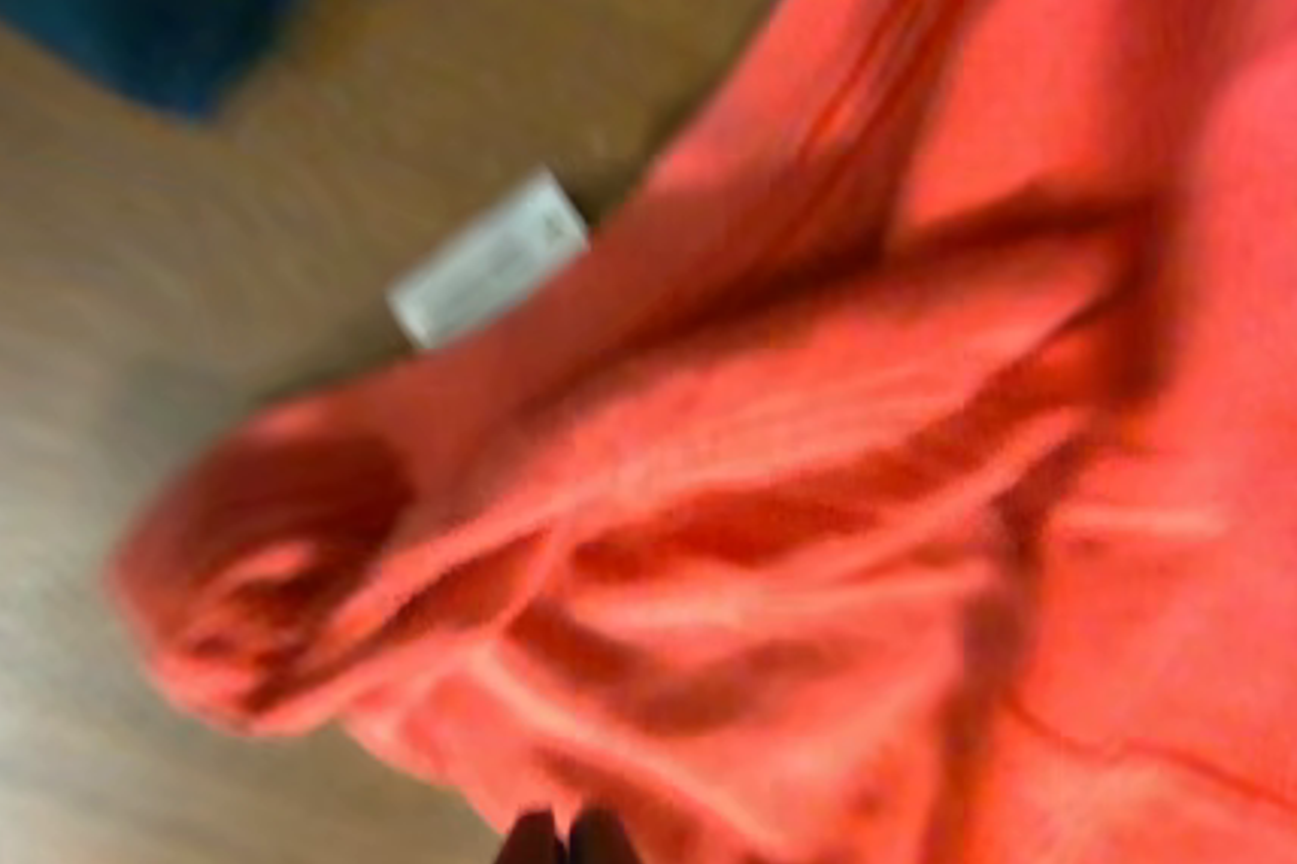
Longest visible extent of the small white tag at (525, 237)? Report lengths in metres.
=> 0.034 m
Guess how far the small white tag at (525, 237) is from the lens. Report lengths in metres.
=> 0.156 m
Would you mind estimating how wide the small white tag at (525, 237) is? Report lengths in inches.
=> 0.5 in
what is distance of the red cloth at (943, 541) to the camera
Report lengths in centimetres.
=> 16.4 cm
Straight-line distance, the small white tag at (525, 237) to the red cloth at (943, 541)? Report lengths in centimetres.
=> 8.5 cm
